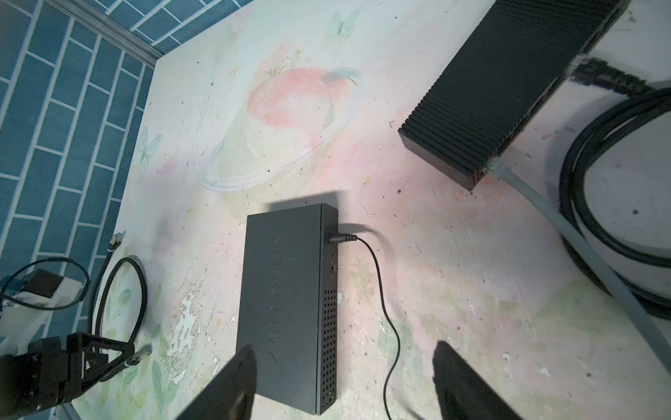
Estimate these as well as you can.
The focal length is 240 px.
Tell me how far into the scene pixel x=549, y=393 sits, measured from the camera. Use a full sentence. Measured from the camera, pixel x=549, y=393 is 14.0 cm away.
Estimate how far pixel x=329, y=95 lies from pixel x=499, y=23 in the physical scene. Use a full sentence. The 3D distance between pixel x=499, y=23 and pixel x=329, y=95 comes to 16.0 cm.
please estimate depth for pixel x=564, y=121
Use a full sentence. The image puts pixel x=564, y=121 at a depth of 16.0 cm.
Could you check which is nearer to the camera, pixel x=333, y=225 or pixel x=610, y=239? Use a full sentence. From the camera's viewpoint, the closer of pixel x=333, y=225 and pixel x=610, y=239 is pixel x=610, y=239.
